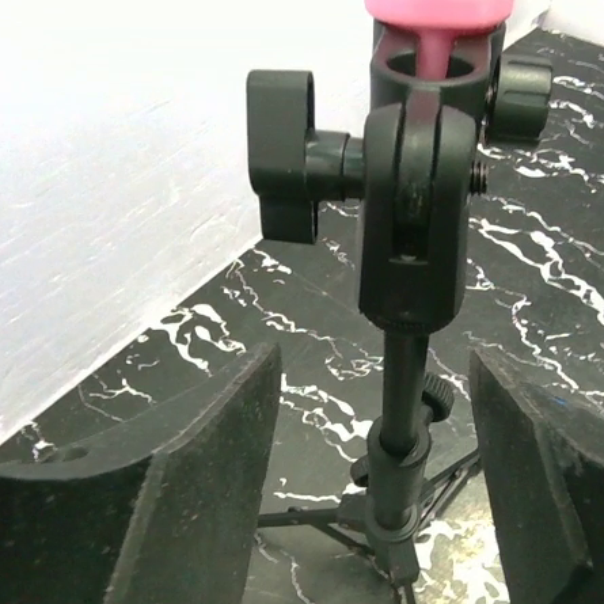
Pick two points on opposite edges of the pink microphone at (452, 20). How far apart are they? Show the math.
Real size ≈ 2.6 cm
Edges: (376, 20), (505, 20)
Apparent size = 505 - 376 = 129 px
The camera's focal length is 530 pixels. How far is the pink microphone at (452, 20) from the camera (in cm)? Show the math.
Distance = focal length * real size / apparent size = 530 * 2.6 / 129 = 10.7 cm
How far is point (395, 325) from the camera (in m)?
0.098
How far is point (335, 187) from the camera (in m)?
0.085
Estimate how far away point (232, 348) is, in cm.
37.5
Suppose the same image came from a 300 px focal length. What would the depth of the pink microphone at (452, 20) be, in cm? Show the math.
Distance = focal length * real size / apparent size = 300 * 2.6 / 129 = 6.0 cm
